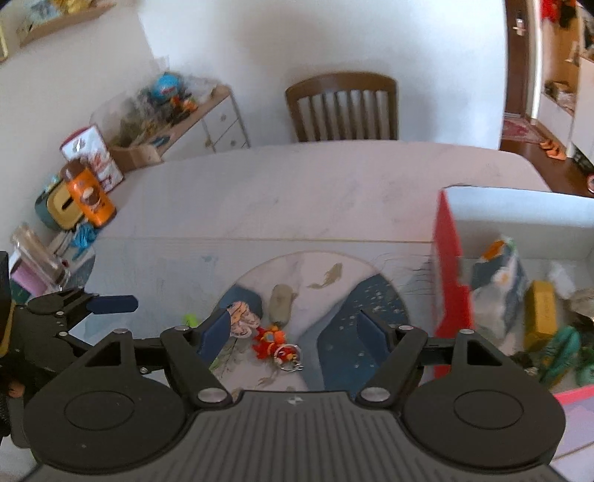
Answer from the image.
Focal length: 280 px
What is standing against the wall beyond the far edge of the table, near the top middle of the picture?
It is a brown wooden chair with a slatted back.

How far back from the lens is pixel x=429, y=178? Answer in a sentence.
By my estimate, pixel x=429, y=178 is 17.0 inches from the camera.

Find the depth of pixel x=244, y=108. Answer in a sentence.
The camera sees pixel x=244, y=108 at a depth of 48.2 inches.

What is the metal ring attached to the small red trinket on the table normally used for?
Holding keys

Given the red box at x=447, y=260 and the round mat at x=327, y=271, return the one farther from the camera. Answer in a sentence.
Ranking the red box at x=447, y=260 and the round mat at x=327, y=271 by depth, the farther comes out as the round mat.

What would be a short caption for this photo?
Robot gripper over a cluttered table

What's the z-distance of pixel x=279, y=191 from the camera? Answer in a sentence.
From the viewpoint of this photo, pixel x=279, y=191 is 19.5 inches away.

